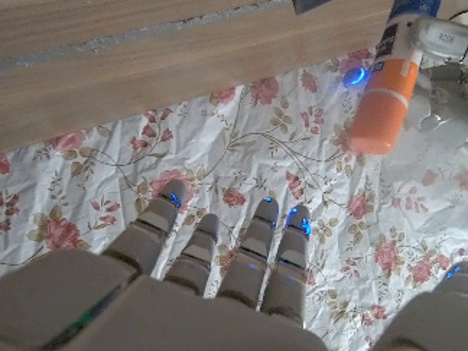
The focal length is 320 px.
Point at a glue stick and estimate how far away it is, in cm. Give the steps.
Position in the image: (393, 72)
Endpoints: (377, 47), (419, 61)
Apparent size = sqrt((419 - 377)^2 + (61 - 47)^2) = 44 px
True size ≈ 2.5 cm
Depth = focal length * true size / apparent size = 320 * 2.5 / 44 = 18.2 cm
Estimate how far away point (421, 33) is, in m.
0.18
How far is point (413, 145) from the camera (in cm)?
71.2
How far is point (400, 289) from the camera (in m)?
0.71
